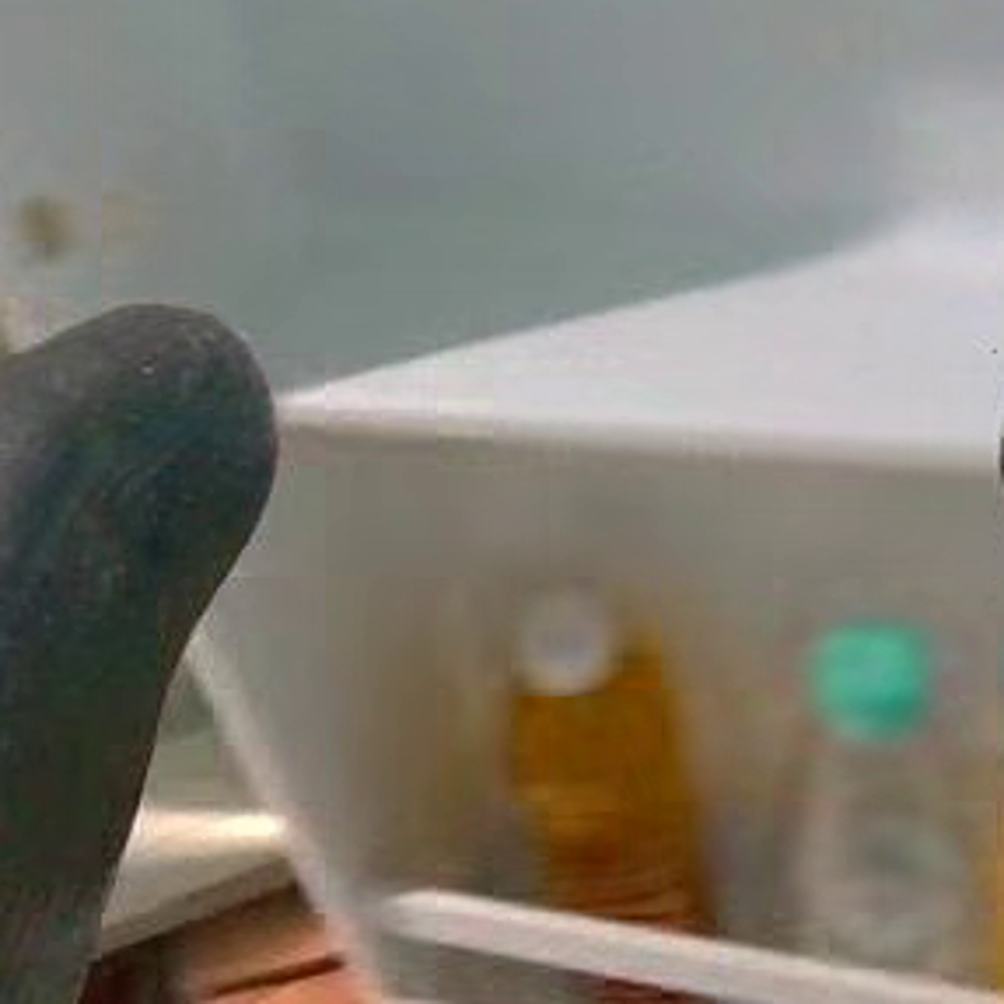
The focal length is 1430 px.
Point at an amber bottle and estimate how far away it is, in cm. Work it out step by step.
Location: (585, 771)
Endpoints: (516, 784), (681, 751)
Size in the image = √((681 - 516)² + (784 - 751)²) = 168 px
Real size ≈ 5.4 cm
Distance = focal length · real size / size in the image = 1430 · 5.4 / 168 = 46.0 cm
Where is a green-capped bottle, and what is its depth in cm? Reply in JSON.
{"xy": [869, 806], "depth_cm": 41.0}
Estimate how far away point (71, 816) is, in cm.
7.2
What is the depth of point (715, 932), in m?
0.49
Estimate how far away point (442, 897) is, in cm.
46.7
